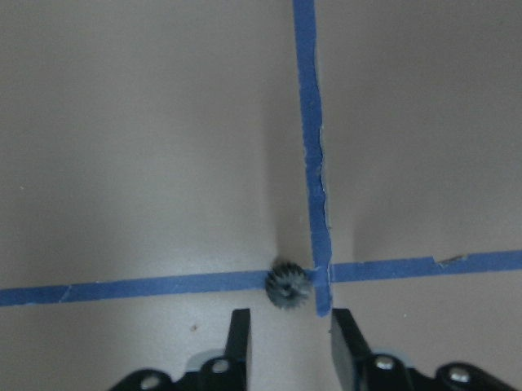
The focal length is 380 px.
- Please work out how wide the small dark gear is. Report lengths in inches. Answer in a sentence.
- For the small dark gear, the width is 0.9 inches.
